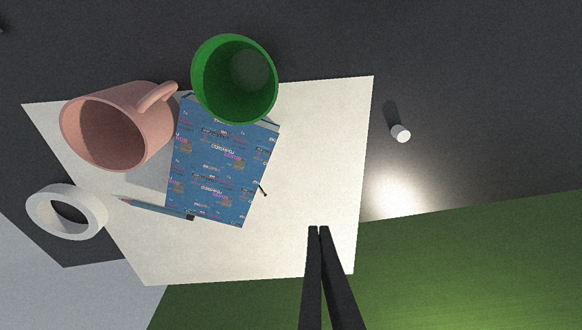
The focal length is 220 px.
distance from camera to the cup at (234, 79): 282 mm
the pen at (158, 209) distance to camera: 381 mm
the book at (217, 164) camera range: 314 mm
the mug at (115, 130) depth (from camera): 289 mm
